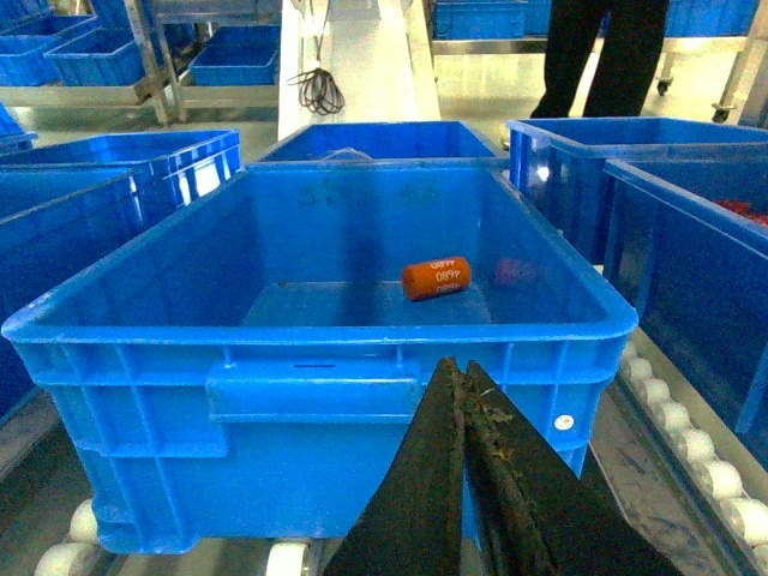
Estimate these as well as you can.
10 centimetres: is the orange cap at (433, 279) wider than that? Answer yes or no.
No.

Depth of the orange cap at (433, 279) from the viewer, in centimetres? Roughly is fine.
Close to 60 centimetres.

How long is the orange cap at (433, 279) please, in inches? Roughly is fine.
Roughly 4 inches.

